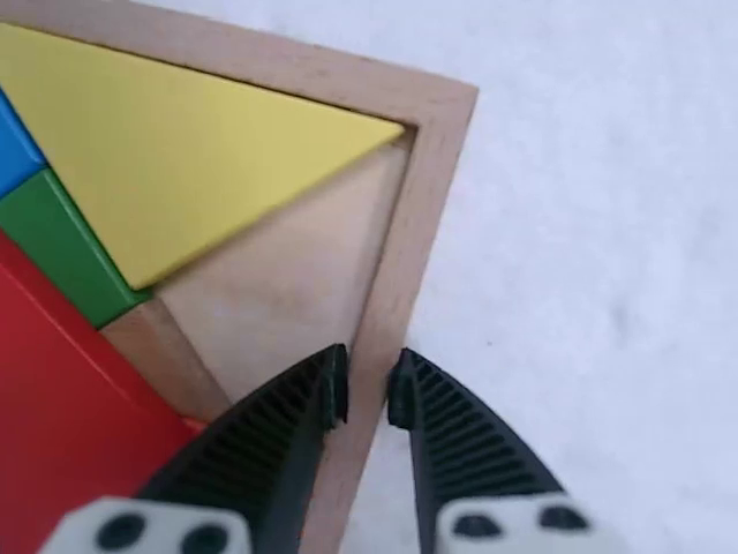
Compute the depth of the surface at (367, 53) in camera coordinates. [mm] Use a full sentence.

The surface at (367, 53) is at a depth of 126 millimetres.

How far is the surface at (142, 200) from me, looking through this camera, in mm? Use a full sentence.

The surface at (142, 200) appears at a camera distance of 130 millimetres.

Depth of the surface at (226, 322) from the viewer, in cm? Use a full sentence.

The depth of the surface at (226, 322) is 14.5 centimetres.

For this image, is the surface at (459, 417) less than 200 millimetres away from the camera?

Yes

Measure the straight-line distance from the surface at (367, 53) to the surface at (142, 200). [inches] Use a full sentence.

Between the surface at (367, 53) and the surface at (142, 200), the distance is 2.6 inches.

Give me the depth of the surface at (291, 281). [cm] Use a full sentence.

The surface at (291, 281) appears at a camera distance of 14.0 centimetres.

